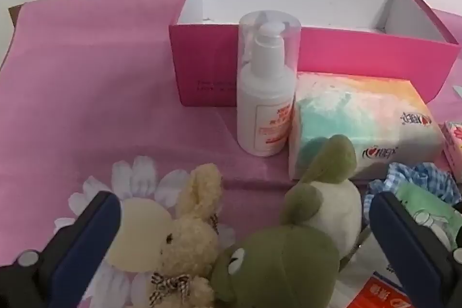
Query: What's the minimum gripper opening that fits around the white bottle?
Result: roughly 4.2 cm
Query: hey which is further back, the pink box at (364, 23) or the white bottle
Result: the pink box
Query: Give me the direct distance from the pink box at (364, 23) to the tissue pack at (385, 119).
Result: roughly 25.4 cm
